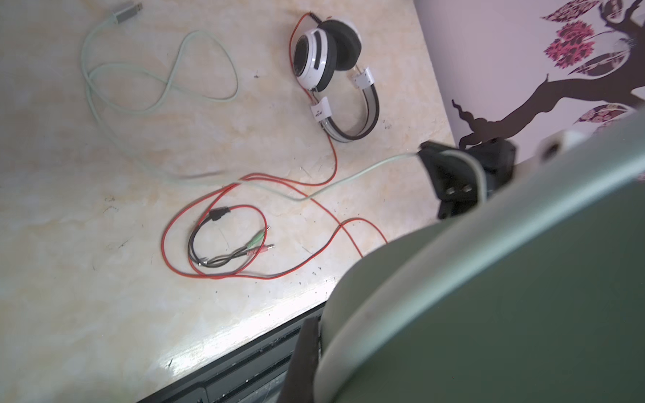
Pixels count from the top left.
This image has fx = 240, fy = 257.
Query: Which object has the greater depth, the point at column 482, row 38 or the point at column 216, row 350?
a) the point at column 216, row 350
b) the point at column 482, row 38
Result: b
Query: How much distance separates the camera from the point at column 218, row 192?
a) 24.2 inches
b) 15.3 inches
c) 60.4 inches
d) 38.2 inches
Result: b
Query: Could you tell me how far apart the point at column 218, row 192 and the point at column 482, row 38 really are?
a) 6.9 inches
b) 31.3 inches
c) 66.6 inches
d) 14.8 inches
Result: b
